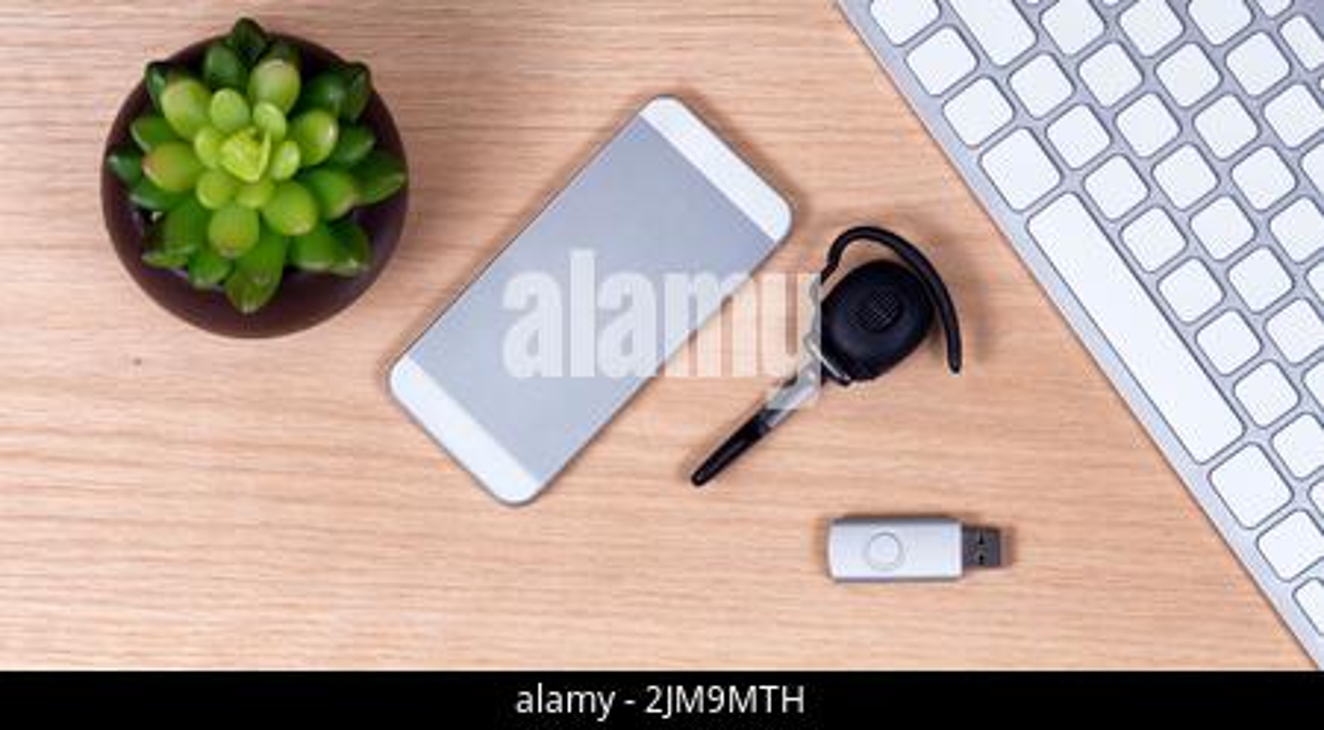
(1) Taking depth into account, what's the distance between the key at (1134,328) and the usb flash drive at (907,548)?
A) 9.6 centimetres
B) 5.7 centimetres
Solution: A
(2) Could you estimate how far the usb flash drive is from the camera?
A) 153.2 centimetres
B) 85.3 centimetres
Solution: B
(3) How far does the succulent plant lie from the point of view of this shot?
A) 120.7 centimetres
B) 190.2 centimetres
C) 76.6 centimetres
Solution: C
